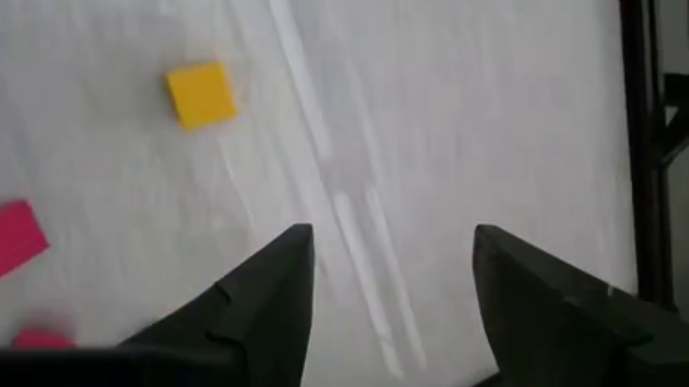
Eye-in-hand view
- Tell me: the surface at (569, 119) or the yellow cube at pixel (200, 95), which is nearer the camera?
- the yellow cube at pixel (200, 95)
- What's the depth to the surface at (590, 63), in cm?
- 38.1 centimeters
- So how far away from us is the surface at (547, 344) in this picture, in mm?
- 76 millimeters
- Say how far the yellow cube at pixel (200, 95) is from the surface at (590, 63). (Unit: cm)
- 30.4 centimeters
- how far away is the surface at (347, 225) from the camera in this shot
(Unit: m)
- 0.347 meters
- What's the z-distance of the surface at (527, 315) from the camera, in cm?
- 8.2 centimeters
